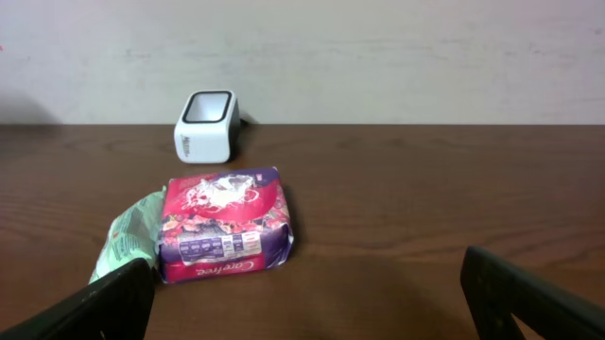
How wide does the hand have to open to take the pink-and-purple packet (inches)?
It measures about 4.7 inches.
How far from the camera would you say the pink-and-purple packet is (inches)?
The depth is 11.1 inches.
